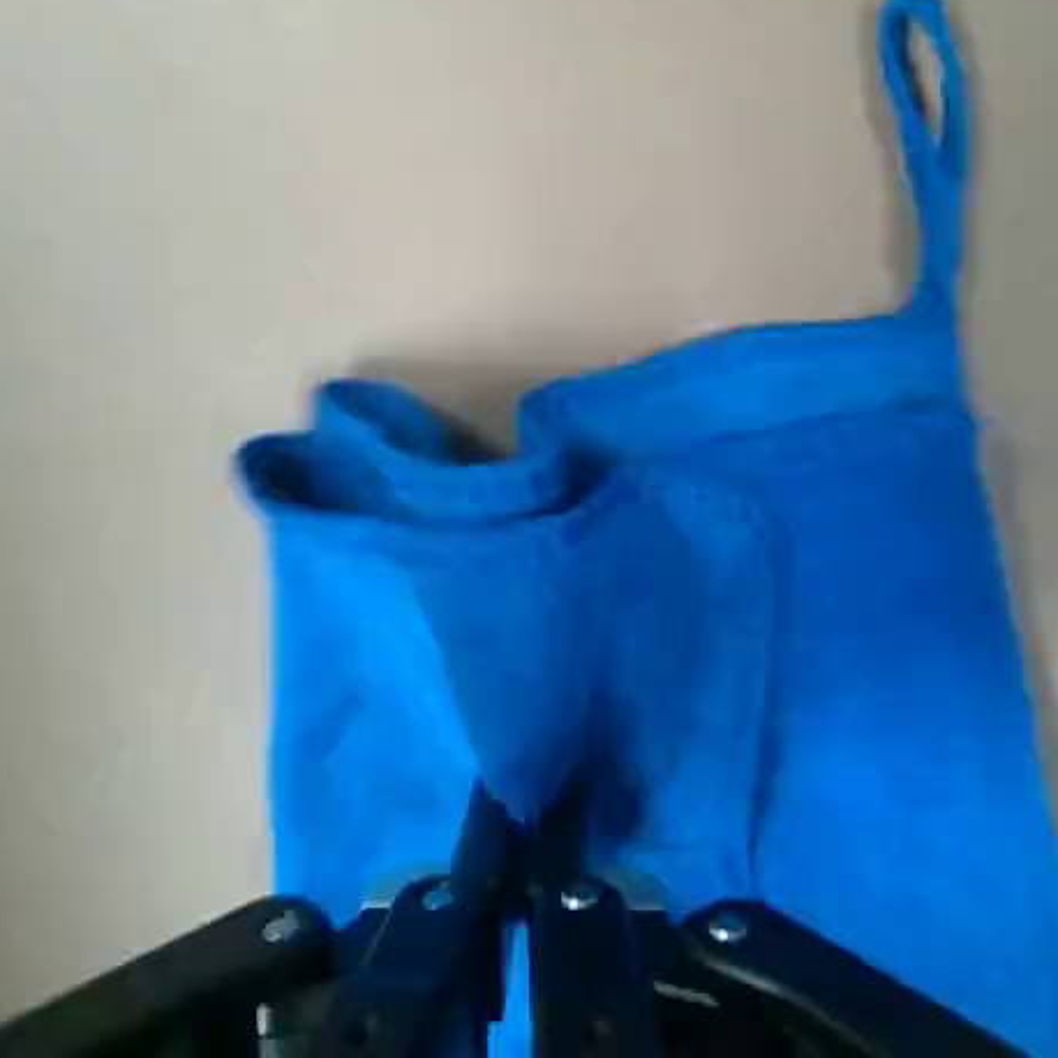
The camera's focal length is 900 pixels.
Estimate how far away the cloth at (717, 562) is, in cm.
16.2
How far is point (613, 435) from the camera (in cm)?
15.7
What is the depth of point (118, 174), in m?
0.170
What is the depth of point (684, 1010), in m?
0.099
